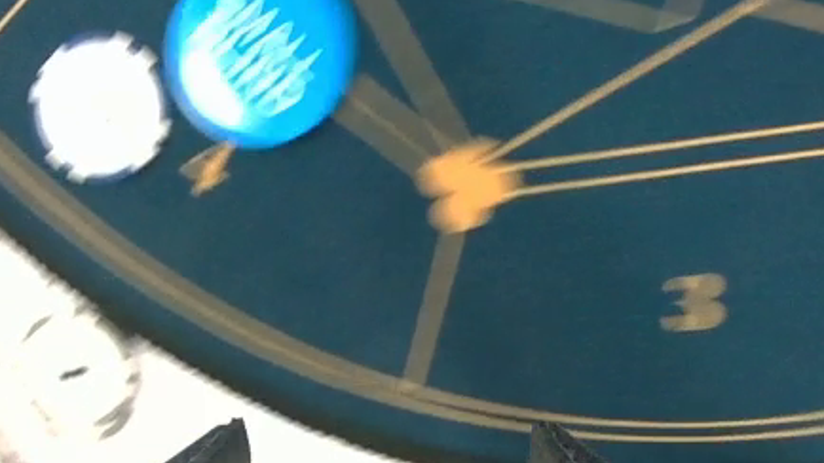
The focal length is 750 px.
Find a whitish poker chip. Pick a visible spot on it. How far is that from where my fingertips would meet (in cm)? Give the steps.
Where the fingertips would meet: at (386, 440), depth: about 14.9 cm
Whitish poker chip: at (95, 92), depth: about 21.7 cm
Forward = object depth - fingertip depth = 21.7 - 14.9 = 6.8 cm
Right of the fingertips: about -8.8 cm
Down from the fingertips: about -9.3 cm
Distance = sqrt(forward^2 + right^2 + down^2) = sqrt(6.8^2 + (-8.8)^2 + (-9.3)^2) = 14.5 cm
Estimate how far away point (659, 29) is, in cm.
19.6
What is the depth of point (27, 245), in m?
0.236
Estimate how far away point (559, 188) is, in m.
0.211
